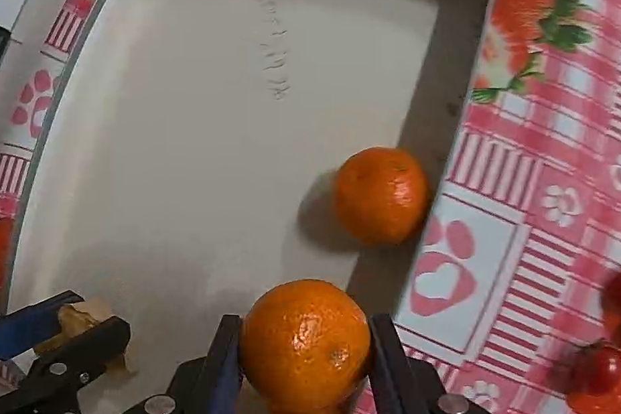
Query: Find the true width of the bright orange mandarin at pixel (379, 188). (in centimeters)
Result: 3.5 centimetres
Query: Tell me the distance from the viewpoint to the bright orange mandarin at pixel (379, 188). (in centimeters)
Result: 14.6 centimetres
Query: Measure the white tray at pixel (241, 55) to the bright orange mandarin at pixel (379, 188), straight line. (in centimeters)
Result: 11.1 centimetres
